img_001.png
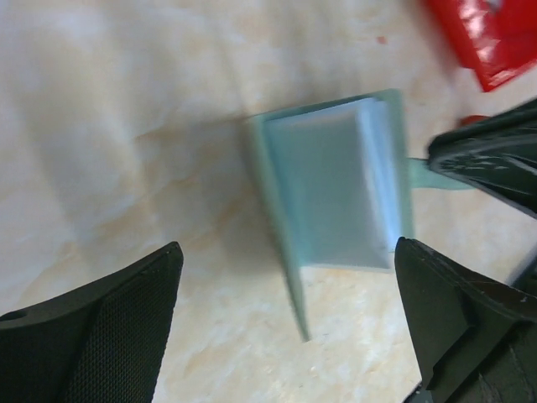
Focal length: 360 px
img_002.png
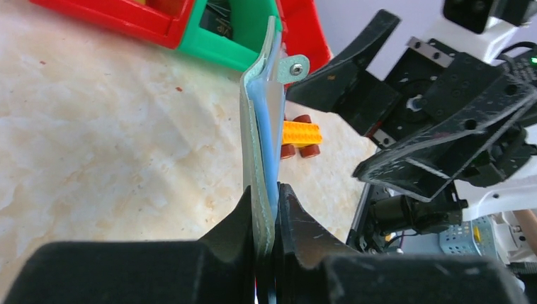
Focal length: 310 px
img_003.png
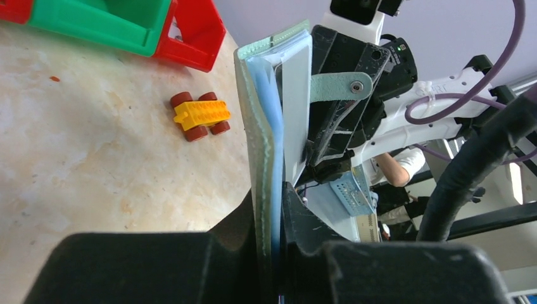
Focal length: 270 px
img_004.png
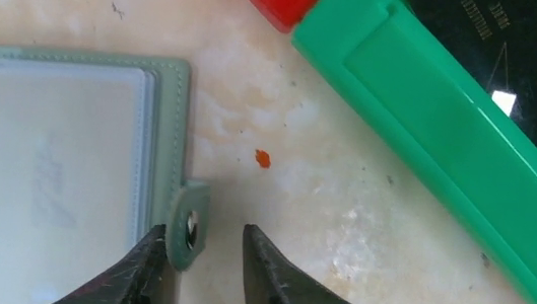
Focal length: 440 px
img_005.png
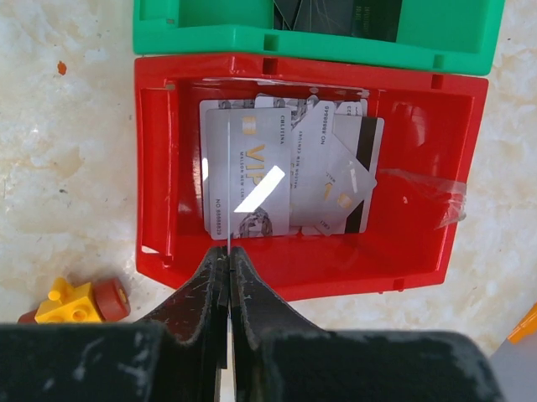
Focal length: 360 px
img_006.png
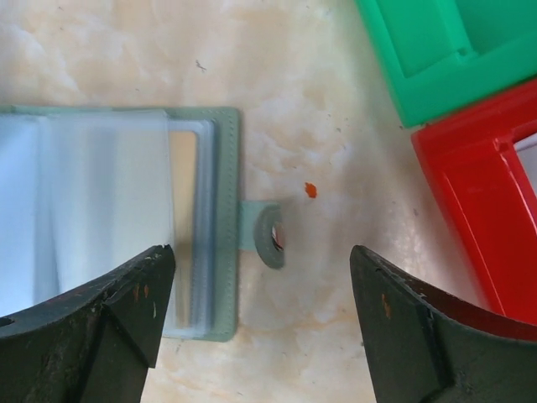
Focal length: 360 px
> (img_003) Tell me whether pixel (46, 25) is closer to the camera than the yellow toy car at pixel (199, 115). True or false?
True.
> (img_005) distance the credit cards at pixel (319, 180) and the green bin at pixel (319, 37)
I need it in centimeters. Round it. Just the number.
11
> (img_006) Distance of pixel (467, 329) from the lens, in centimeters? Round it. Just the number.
7
